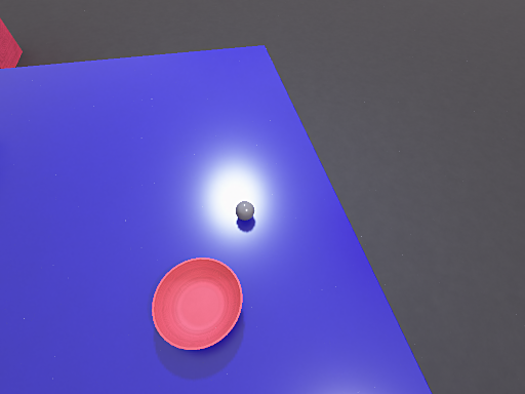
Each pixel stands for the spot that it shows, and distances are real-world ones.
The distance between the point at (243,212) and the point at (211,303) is 17.5 centimeters.
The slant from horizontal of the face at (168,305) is 42°.
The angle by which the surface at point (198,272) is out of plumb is 45°.
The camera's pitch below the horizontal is 55°.
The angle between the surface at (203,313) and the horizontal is 0°.
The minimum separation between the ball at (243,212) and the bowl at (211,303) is 10.5 centimeters.
